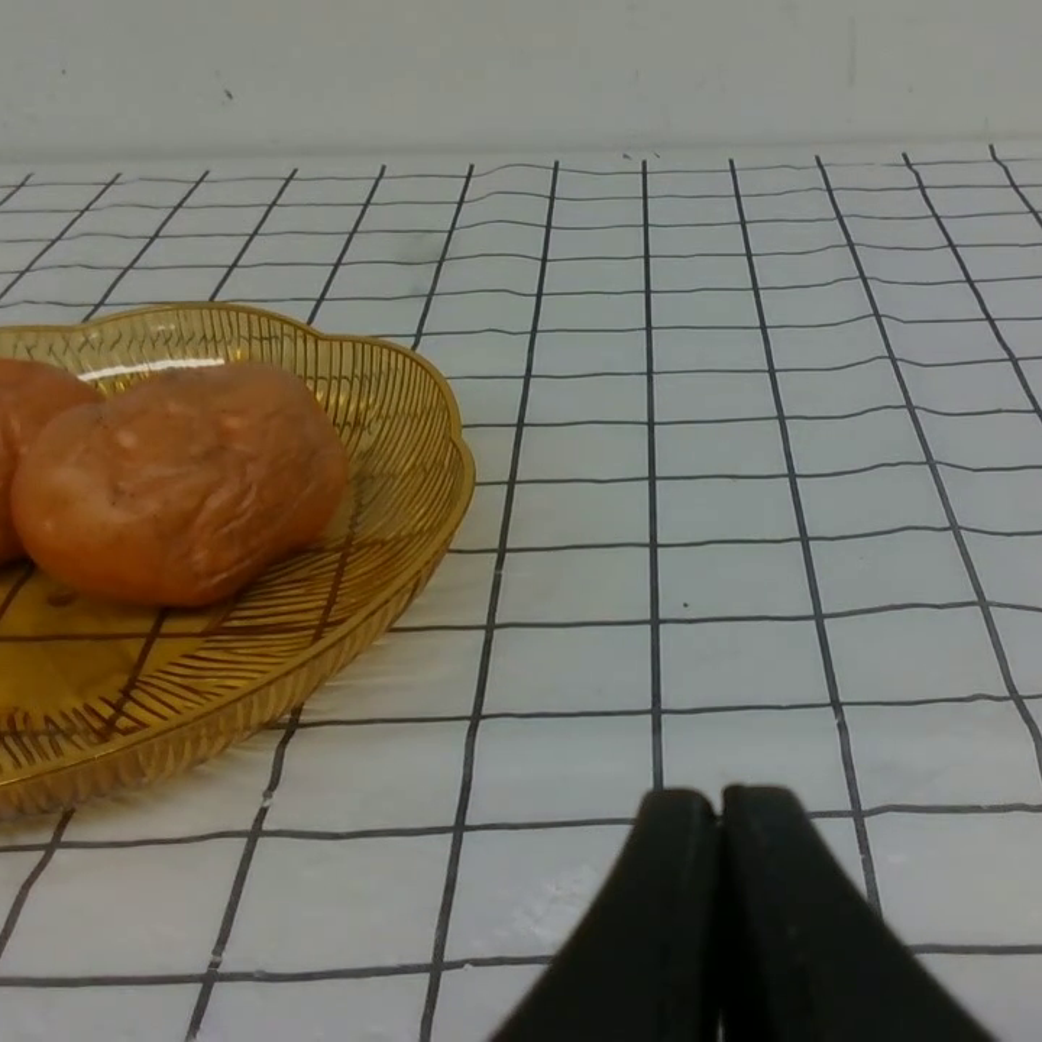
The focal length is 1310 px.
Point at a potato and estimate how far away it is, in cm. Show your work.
Pixel: (181, 479)
Opposite edges: (29, 555), (331, 427)
Span in pixels = sqrt((331 - 29)**2 + (555 - 427)**2) = 328 px
Physical span ~ 8.9 cm
Distance from the camera = focal length * physical span / span in pixels = 1310 * 8.9 / 328 = 35.5 cm
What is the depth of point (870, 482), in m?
0.443
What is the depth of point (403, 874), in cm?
30.3
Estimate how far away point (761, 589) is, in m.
0.393
